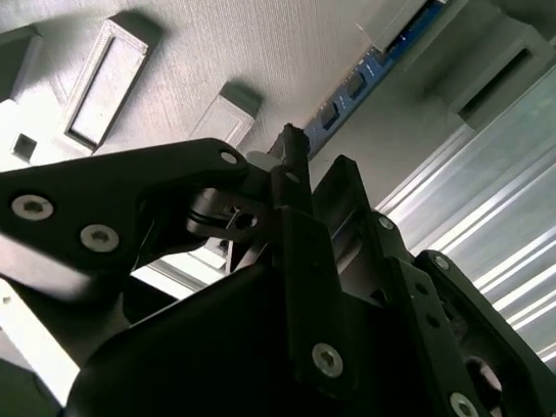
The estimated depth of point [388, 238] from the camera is 12.0 centimetres.
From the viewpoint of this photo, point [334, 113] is 14.6 centimetres away.
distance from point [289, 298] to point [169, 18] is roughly 12.3 centimetres
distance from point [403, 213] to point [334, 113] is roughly 7.8 centimetres
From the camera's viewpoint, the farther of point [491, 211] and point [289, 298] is point [491, 211].
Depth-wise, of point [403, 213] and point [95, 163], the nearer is point [95, 163].
